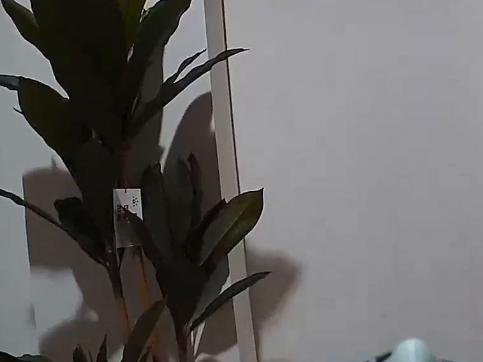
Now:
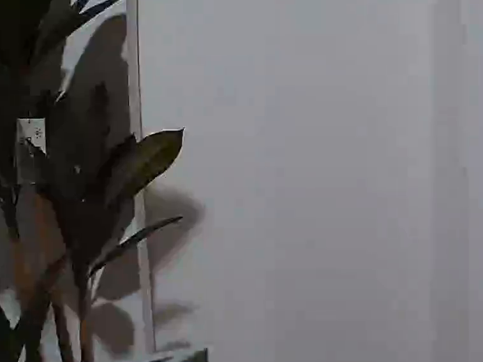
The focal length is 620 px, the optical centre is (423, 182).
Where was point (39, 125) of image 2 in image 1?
[135, 194]
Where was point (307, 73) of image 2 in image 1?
[388, 131]
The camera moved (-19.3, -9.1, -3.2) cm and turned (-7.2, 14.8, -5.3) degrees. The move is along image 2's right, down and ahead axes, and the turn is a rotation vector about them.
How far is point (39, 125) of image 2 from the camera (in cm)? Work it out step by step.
Match in image 1: (135, 194)
Lens distortion: too large to triangulate
Depth by eye ≈ 114.2 cm
